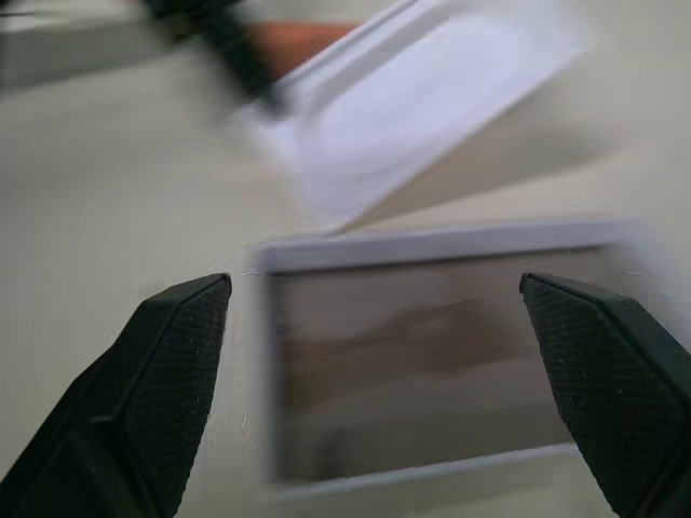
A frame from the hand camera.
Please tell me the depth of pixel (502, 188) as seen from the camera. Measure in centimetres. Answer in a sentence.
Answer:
The camera is separated from pixel (502, 188) by 22.2 cm.
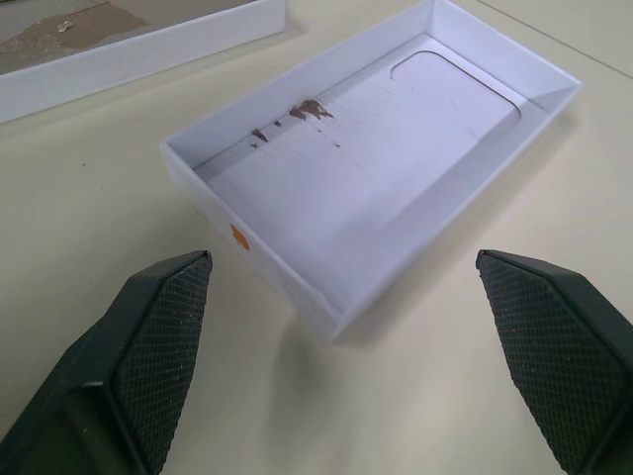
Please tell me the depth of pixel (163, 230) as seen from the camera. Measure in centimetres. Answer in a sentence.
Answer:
The camera is separated from pixel (163, 230) by 16.3 cm.
